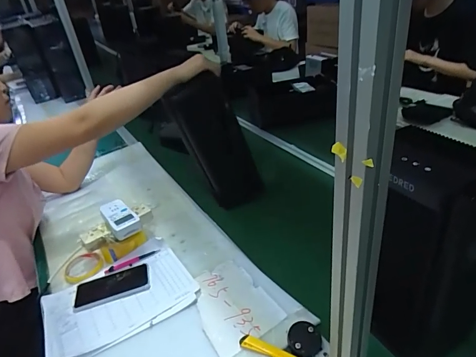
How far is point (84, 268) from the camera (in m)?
0.839
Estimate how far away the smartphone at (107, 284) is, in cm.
78.1
